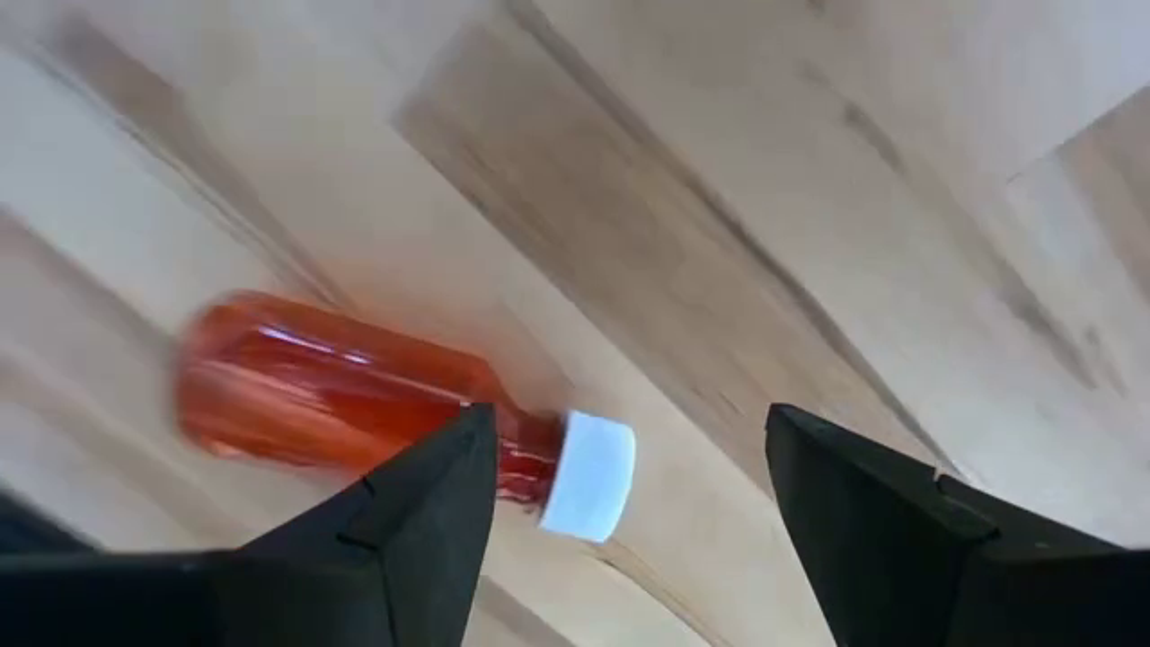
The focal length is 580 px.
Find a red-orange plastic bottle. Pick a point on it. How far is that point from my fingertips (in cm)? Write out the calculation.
Where the fingertips would meet: at (637, 426), depth ≈ 10.9 cm
Red-orange plastic bottle: at (309, 389), depth ≈ 13.3 cm
Forward = object depth - fingertip depth = 13.3 - 10.9 = 2.4 cm
Right of the fingertips ≈ -7.3 cm
Down from the fingertips ≈ -0.4 cm
Distance = √(forward² + right² + down²) = √(2.4² + (-7.3)² + (-0.4)²) = 7.7 cm
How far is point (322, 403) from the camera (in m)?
0.133
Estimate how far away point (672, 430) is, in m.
0.156
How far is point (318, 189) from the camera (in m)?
0.133
